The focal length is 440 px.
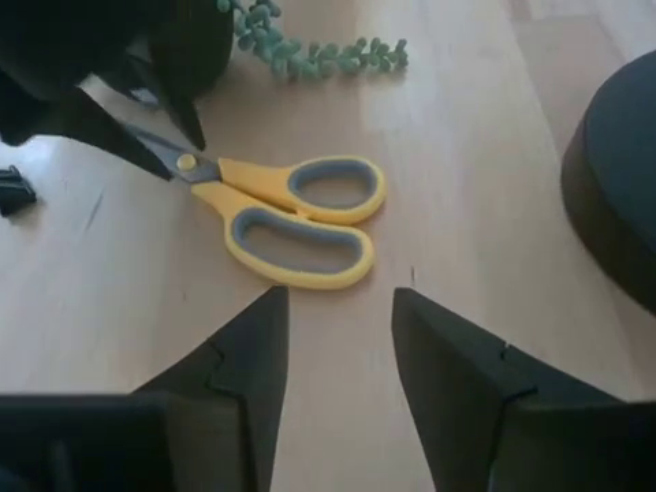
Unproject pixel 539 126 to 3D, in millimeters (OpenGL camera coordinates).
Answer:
(105, 60, -228)

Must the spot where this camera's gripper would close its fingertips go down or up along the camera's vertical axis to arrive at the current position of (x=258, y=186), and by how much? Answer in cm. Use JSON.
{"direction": "up", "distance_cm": 4.7}

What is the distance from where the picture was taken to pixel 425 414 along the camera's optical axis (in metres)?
0.087

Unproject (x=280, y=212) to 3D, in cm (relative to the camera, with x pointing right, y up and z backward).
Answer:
(-2.2, 1.5, -20.4)

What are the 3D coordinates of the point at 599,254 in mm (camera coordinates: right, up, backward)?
(108, -4, -183)

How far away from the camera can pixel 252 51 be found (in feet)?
0.958

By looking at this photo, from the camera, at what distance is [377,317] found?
18.3 cm

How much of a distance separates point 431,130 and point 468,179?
3.7 centimetres

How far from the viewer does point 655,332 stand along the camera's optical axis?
0.169m

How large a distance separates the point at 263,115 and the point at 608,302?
19.3 centimetres

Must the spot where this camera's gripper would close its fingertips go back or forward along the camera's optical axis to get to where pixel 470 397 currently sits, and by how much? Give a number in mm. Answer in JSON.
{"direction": "back", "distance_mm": 40}

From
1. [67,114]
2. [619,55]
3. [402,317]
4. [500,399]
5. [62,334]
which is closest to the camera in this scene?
[500,399]

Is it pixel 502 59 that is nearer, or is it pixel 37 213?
pixel 37 213

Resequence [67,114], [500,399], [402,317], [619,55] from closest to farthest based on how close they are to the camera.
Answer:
[500,399]
[402,317]
[67,114]
[619,55]

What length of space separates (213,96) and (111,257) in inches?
4.74

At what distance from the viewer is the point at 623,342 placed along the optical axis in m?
0.168

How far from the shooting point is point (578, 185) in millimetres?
191

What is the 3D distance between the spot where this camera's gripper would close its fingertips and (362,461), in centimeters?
7.4

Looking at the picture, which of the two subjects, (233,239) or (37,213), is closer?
(233,239)

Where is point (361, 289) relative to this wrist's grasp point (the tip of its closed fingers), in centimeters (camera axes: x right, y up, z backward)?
(1.1, 0.0, -8.1)

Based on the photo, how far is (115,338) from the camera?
0.622ft

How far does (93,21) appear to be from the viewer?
106mm

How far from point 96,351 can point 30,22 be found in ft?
0.444

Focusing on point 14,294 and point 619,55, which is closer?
point 14,294

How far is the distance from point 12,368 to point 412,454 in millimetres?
173

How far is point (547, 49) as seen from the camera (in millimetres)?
258

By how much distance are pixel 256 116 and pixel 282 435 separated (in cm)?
17.5
